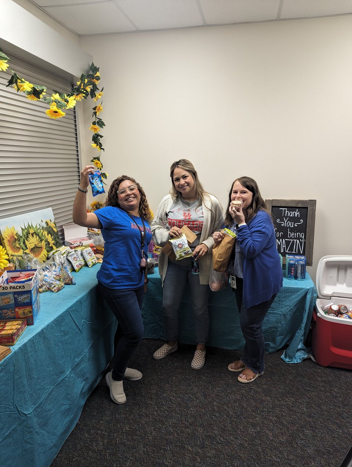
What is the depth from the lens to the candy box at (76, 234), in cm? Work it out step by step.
Edge pixels: (64, 241), (92, 241)
True size across the view: about 25.4 cm
Size in pixels = 92 - 64 = 28 px
Focal length: about 310 px
Distance = focal length * true size / size in pixels = 310 * 25.4 / 28 = 281.2 cm
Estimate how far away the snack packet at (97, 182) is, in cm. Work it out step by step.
Edge pixels: (94, 171), (99, 194)
True size across the view: about 14.7 cm
Size in pixels = sqrt((99 - 94)^2 + (194 - 171)^2) = 24 px
Distance = focal length * true size / size in pixels = 310 * 14.7 / 24 = 189.9 cm
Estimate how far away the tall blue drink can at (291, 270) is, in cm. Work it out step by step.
Edge pixels: (291, 259), (291, 279)
True size across the view: about 16.9 cm
Size in pixels = 279 - 259 = 20 px
Distance = focal length * true size / size in pixels = 310 * 16.9 / 20 = 261.9 cm
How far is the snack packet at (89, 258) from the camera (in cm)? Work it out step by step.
Edge pixels: (85, 248), (93, 265)
True size across the view: about 16.2 cm
Size in pixels = sqrt((93 - 85)^2 + (265 - 248)^2) = 19 px
Distance = focal length * true size / size in pixels = 310 * 16.2 / 19 = 264.3 cm
